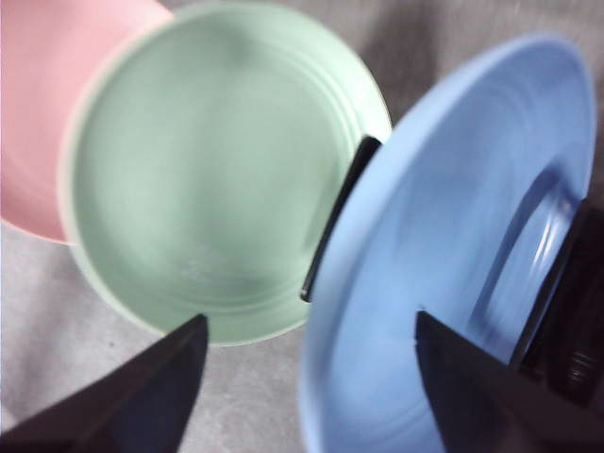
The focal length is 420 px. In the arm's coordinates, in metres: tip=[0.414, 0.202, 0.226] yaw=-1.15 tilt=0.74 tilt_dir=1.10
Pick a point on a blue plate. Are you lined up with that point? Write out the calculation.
Blue plate: at (454, 222)
Going straight down, the gripper lands at: (341, 324)
Error right in the image ≈ 0.027 m
Error up in the image ≈ 0.041 m
Image right, in the arm's axes = (cos(yaw), sin(yaw)) = (cos(-1.15), sin(-1.15)) = (0.408, -0.913)
Image up, in the arm's axes = (-sin(yaw), cos(yaw)) = (0.913, 0.408)
Move = error right × image right + error up × image up = 0.027 × (0.408, -0.913) + 0.041 × (0.913, 0.408) = (0.048, -0.008) m
New position = tip + move = (0.414, 0.202) + (0.048, -0.008) = (0.462, 0.194) m
Length of the move = √(0.048² + (-0.008)²) = 0.049 m
Lined up (within 0.02 m)? 0.049 ≥ 0.02, so no
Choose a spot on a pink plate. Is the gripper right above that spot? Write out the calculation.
Pink plate: at (58, 41)
Going straight down, the gripper lands at: (341, 324)
Error right in the image ≈ -0.261 m
Error up in the image ≈ 0.207 m
Image right, in the arm's axes = (cos(yaw), sin(yaw)) = (cos(-1.15), sin(-1.15)) = (0.408, -0.913)
Image up, in the arm's axes = (-sin(yaw), cos(yaw)) = (0.913, 0.408)
Move = error right × image right + error up × image up = -0.261 × (0.408, -0.913) + 0.207 × (0.913, 0.408) = (0.083, 0.323) m
New position = tip + move = (0.414, 0.202) + (0.083, 0.323) = (0.497, 0.525) m
Length of the move = √(0.083² + 0.323²) = 0.333 m
Lined up (within 0.02 m)? 0.333 ≥ 0.02, so no
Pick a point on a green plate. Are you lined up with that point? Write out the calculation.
Green plate: at (212, 142)
Going straight down, the gripper lands at: (341, 324)
Error right in the image ≈ -0.111 m
Error up in the image ≈ 0.104 m
Image right, in the arm's axes = (cos(yaw), sin(yaw)) = (cos(-1.15), sin(-1.15)) = (0.408, -0.913)
Image up, in the arm's axes = (-sin(yaw), cos(yaw)) = (0.913, 0.408)
Move = error right × image right + error up × image up = -0.111 × (0.408, -0.913) + 0.104 × (0.913, 0.408) = (0.050, 0.144) m
New position = tip + move = (0.414, 0.202) + (0.050, 0.144) = (0.464, 0.346) m
Length of the move = √(0.050² + 0.144²) = 0.152 m
Lined up (within 0.02 m)? 0.152 ≥ 0.02, so no
